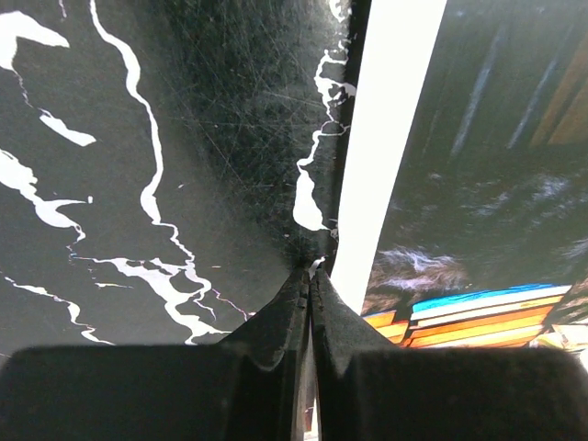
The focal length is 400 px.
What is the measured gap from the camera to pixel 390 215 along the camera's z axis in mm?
129

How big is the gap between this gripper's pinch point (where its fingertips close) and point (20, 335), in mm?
111

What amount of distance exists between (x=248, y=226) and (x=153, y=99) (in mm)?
48

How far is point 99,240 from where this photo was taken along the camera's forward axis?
120 millimetres

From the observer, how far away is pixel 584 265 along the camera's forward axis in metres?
0.177

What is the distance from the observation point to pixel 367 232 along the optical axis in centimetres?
13.4

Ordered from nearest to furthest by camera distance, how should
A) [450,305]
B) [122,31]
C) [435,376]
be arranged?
[435,376] → [122,31] → [450,305]

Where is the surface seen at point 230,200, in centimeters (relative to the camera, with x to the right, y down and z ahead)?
(-1.8, -0.6, 11.4)

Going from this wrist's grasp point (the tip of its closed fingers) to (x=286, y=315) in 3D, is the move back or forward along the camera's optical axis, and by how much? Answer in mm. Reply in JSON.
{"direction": "back", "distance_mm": 56}

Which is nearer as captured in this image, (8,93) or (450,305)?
(8,93)

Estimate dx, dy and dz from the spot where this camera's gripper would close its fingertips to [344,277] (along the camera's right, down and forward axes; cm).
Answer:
(1.4, 0.3, 0.4)

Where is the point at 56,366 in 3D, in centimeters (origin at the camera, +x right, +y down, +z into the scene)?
(-1.9, 1.2, 3.3)

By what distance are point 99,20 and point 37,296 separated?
100 mm

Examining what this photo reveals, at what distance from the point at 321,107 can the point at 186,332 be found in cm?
11.7

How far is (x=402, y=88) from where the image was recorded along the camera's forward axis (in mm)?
94

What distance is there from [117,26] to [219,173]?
0.134ft

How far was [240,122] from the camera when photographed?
0.312ft

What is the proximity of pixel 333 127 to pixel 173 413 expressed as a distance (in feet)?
0.267

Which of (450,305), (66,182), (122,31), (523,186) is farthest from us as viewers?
(450,305)

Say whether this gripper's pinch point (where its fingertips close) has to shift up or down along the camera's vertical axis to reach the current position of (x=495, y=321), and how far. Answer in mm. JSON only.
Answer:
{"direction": "down", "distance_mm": 36}

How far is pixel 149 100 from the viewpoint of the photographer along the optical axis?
0.088m

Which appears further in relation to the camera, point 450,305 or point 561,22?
point 450,305

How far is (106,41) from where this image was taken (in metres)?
0.078

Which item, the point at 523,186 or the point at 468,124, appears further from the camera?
the point at 523,186

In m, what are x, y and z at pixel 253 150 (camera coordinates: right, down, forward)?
(-0.010, -0.018, 0.102)

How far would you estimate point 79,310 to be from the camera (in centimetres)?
14.6

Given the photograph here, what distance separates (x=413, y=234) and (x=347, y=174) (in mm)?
42
